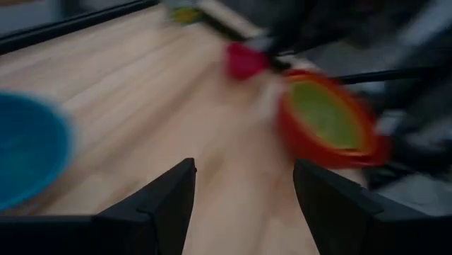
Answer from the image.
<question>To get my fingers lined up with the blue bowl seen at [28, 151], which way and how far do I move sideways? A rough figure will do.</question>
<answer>27 cm left</answer>
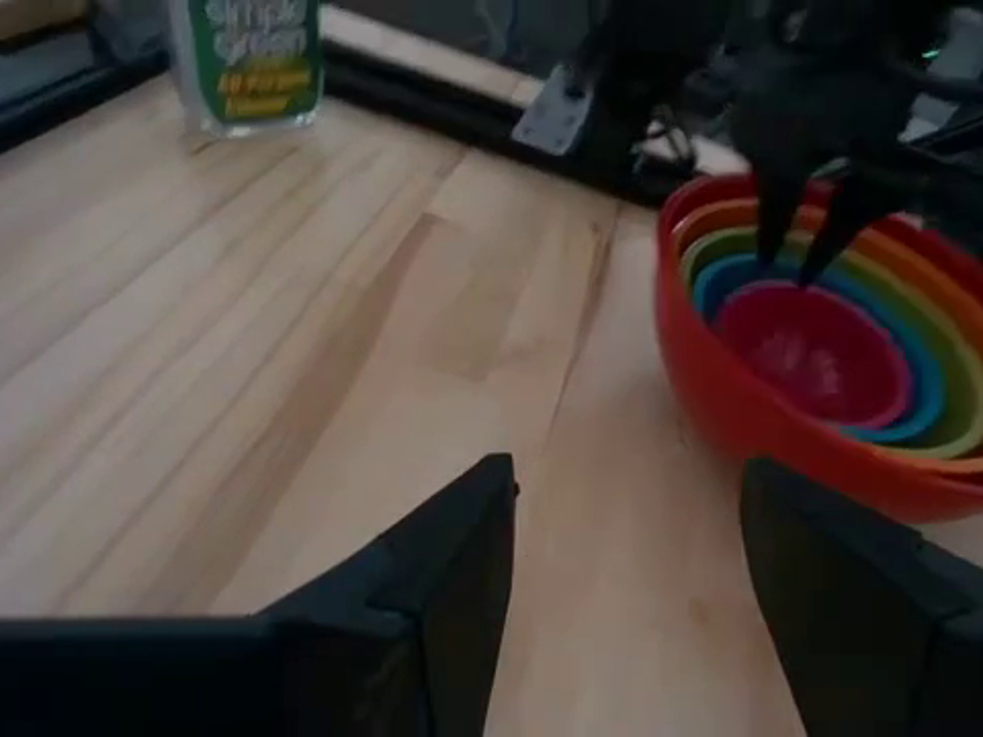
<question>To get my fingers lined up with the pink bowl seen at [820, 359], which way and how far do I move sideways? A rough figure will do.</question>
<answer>14 cm right</answer>
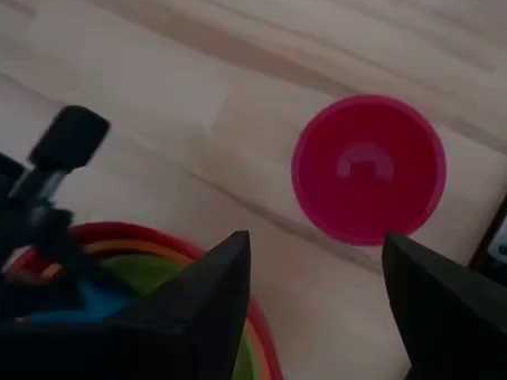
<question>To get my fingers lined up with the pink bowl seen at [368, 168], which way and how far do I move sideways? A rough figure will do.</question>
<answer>6 cm right</answer>
